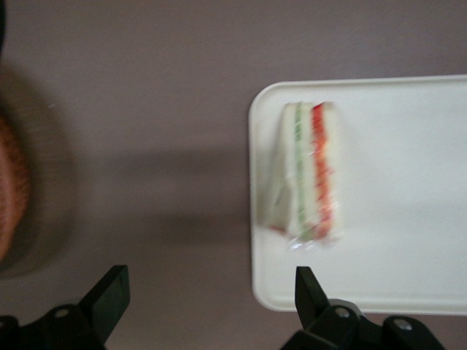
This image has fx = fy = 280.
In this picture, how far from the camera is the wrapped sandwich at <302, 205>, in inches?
Approx. 9.4 inches
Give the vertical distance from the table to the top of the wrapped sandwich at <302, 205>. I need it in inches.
Approx. 3.8 inches
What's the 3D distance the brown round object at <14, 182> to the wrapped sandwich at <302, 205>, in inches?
Approx. 11.4 inches
